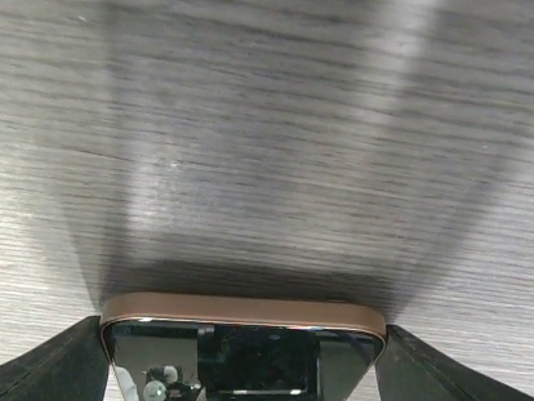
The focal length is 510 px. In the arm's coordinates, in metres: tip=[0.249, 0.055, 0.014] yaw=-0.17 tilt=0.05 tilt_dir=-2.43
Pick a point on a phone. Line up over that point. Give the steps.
Phone: pixel (243, 399)
Going straight down, the gripper lands at: (241, 329)
Gap right in the picture ≈ 0.001 m
Gap up in the picture ≈ -0.013 m
Picture right, in the arm's axes = (cos(yaw), sin(yaw)) = (cos(-0.17), sin(-0.17)) = (0.986, -0.169)
Picture up, in the arm's axes = (-sin(yaw), cos(yaw)) = (0.169, 0.986)
Move = gap right × picture right + gap up × picture up = 0.001 × (0.986, -0.169) + (-0.013) × (0.169, 0.986) = (-0.001, -0.013) m
Goal = tip + move = (0.249, 0.055) + (-0.001, -0.013) = (0.248, 0.042) m
Distance to move = √((-0.001)² + (-0.013)²) = 0.013 m
Lined up before moving (within 0.02 m)? 0.013 < 0.02, so yes
